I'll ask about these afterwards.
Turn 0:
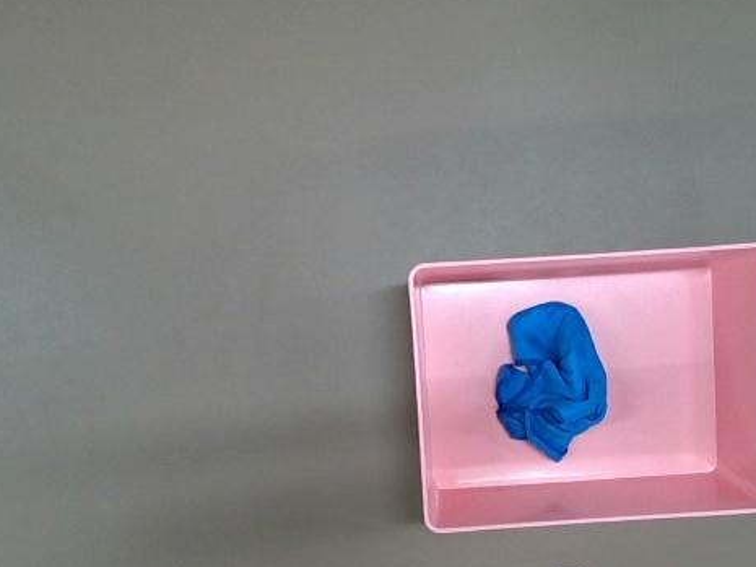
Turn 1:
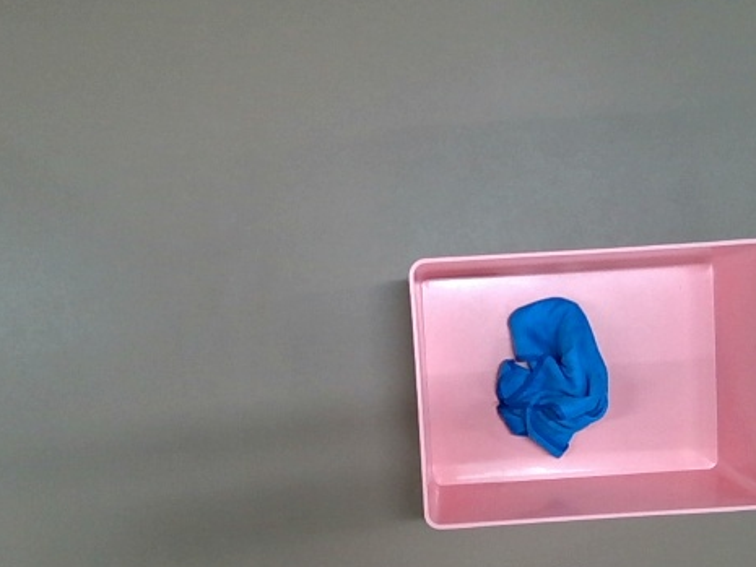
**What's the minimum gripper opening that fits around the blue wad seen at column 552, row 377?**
0.107 m

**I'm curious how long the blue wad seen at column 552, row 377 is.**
0.158 m

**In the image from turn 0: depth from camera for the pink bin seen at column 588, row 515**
0.576 m

